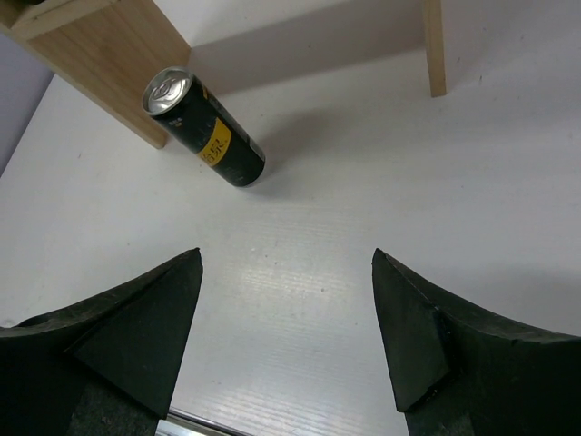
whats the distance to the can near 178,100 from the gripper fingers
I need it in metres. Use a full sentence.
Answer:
The can near 178,100 is located 0.220 m from the end effector's fingertips.
